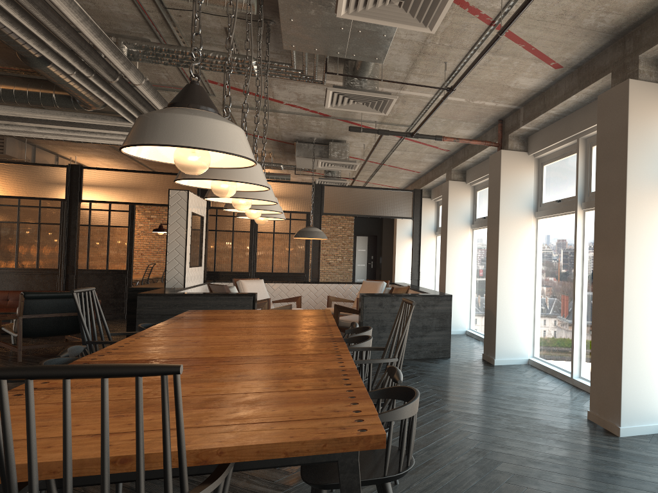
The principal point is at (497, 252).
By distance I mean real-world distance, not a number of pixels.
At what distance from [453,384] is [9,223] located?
376 inches

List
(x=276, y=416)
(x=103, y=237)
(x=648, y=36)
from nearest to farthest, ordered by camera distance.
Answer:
(x=276, y=416) → (x=648, y=36) → (x=103, y=237)

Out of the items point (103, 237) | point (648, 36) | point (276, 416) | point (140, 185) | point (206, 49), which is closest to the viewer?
point (276, 416)

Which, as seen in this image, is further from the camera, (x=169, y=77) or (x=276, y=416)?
(x=169, y=77)

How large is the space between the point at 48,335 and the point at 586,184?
21.6ft

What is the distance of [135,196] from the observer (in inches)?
371

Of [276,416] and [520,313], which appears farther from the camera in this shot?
[520,313]

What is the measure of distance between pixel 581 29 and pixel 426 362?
4260mm

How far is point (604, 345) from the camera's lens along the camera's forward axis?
4.20m

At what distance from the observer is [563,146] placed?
6.07 metres

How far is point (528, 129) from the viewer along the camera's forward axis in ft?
21.1

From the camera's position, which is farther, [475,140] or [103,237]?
[103,237]

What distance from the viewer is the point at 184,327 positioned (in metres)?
3.48

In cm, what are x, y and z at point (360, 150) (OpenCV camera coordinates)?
(-233, -171, 903)

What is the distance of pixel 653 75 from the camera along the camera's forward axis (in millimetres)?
4121

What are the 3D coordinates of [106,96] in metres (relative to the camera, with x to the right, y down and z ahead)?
(-3.75, -1.49, 5.11)

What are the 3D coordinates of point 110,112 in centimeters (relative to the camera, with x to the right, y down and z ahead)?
(-506, -181, 695)

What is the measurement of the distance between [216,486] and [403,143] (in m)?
7.50

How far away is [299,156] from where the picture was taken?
846 centimetres

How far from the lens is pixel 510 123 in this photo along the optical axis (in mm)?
6657

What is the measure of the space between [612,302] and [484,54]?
6.82 ft

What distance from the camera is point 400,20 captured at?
325cm

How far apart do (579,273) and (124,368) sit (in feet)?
15.8
